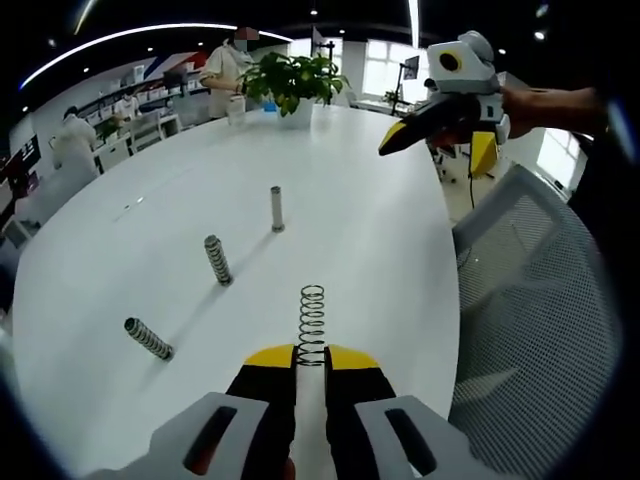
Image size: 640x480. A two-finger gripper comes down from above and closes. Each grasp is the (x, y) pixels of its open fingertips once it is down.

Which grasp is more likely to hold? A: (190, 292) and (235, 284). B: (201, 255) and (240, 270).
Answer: B

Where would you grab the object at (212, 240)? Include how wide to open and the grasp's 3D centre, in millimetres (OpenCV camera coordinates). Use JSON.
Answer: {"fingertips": [[200, 281], [236, 246]], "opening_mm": 53, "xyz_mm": [-91, 13, 187]}

